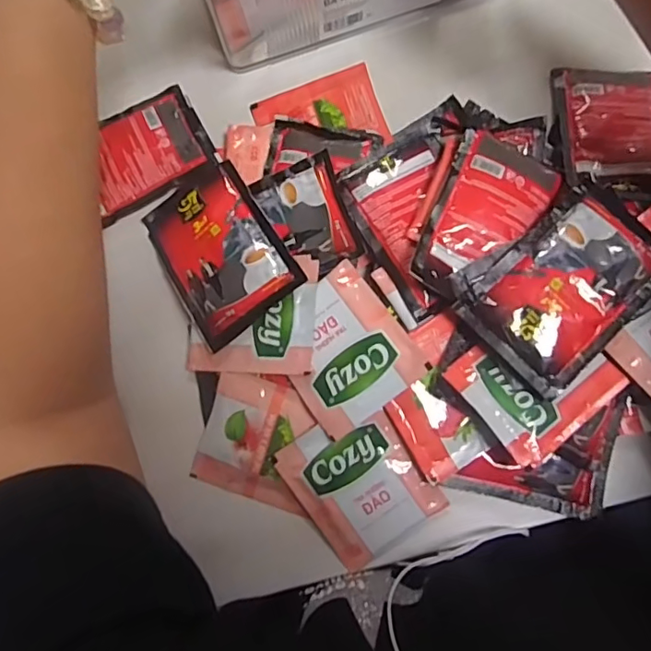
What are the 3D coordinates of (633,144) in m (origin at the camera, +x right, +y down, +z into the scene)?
(0.178, -0.104, 0.308)

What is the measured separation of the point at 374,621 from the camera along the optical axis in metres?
0.25

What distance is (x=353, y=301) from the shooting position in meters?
0.29

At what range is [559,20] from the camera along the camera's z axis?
0.34 metres

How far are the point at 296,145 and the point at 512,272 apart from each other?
0.14m

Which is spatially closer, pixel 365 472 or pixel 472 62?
pixel 365 472

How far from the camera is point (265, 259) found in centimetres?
29.4

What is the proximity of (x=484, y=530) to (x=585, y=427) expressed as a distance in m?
0.08

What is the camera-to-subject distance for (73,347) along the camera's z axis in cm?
25.8

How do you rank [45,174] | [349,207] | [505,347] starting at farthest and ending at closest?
1. [349,207]
2. [505,347]
3. [45,174]

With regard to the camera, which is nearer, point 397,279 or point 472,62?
point 397,279

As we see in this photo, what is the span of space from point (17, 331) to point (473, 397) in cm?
21.8

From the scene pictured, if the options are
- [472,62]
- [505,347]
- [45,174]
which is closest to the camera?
[45,174]

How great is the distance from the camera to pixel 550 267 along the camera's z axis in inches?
10.78

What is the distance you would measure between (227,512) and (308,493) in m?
0.05

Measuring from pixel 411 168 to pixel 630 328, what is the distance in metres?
0.15

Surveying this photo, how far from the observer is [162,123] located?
33.2 centimetres

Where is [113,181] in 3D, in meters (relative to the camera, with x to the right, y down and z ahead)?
(-0.129, -0.088, 0.325)

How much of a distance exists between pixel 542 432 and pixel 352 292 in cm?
12.2

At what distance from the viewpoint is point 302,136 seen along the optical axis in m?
0.32

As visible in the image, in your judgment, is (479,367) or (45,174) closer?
(45,174)

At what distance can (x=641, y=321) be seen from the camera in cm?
28.8

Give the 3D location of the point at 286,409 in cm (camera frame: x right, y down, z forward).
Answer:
(-2.1, 4.6, 29.2)
